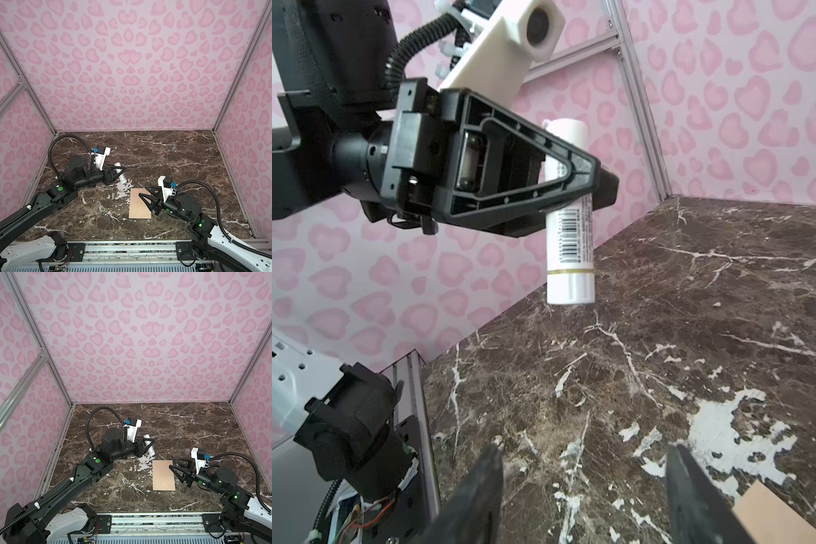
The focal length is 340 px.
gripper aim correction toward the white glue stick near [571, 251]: left: 0.1 inches, then up: 0.4 inches
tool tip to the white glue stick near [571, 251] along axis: 3.4 inches
